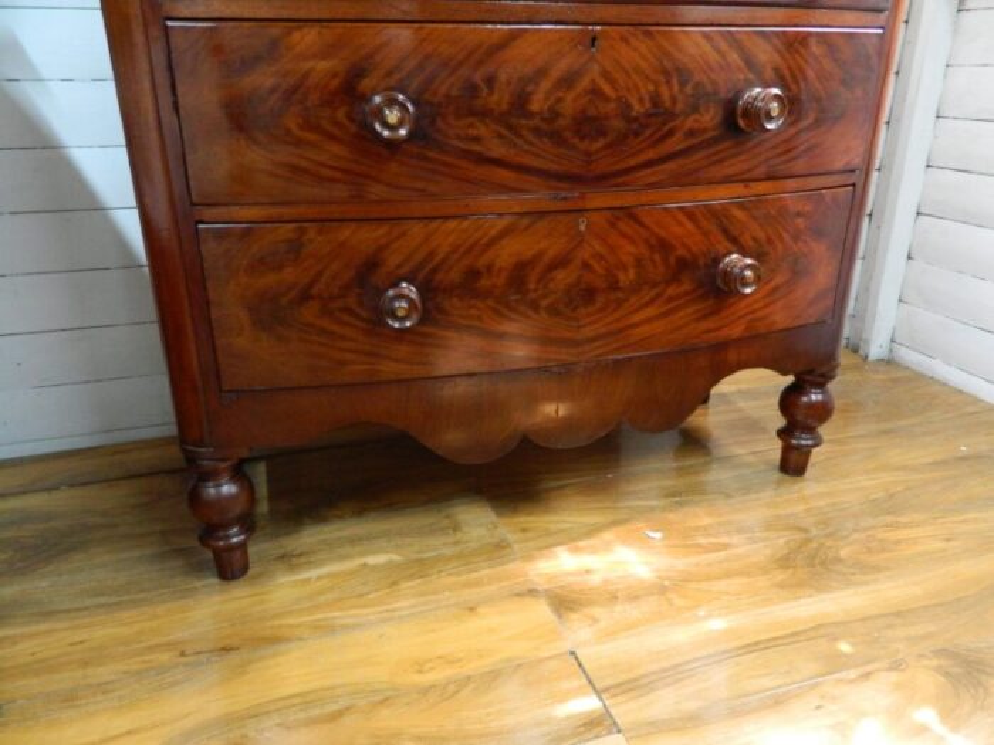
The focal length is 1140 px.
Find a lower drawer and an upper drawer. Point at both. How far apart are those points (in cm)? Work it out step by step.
Lower drawer: at (513, 285), depth ≈ 157.0 cm
Upper drawer: at (510, 108), depth ≈ 148.0 cm
Gap in the image plane ≈ 22.3 cm
Depth gap = 157.0 - 148.0 = 9.0 cm
Straight-line distance = √(gap in the image plane² + depth gap²) = √(22.3² + 9.0²) = 24.0 cm
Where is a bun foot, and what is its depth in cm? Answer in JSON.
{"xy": [223, 514], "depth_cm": 162.0}
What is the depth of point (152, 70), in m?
1.39
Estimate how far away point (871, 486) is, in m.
1.95
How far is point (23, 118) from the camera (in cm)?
188.0
